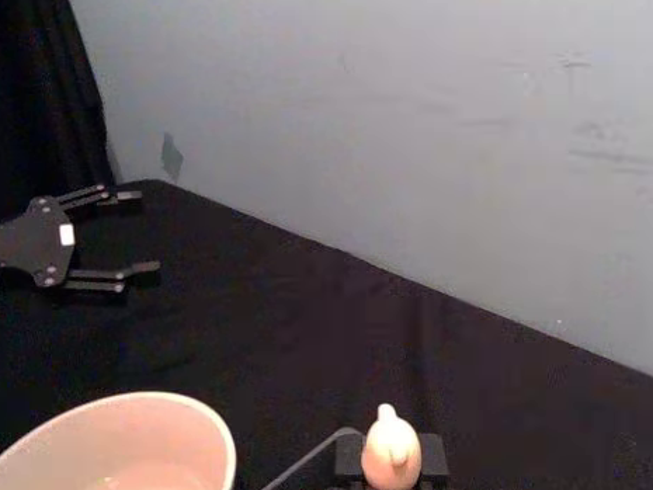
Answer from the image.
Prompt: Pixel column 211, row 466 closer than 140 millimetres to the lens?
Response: no

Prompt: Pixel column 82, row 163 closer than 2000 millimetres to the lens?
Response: yes

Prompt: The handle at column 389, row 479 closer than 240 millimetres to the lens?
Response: yes

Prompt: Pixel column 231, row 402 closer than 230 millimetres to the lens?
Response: no

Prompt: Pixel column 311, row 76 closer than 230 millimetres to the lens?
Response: no

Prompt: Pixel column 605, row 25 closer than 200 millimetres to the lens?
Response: no

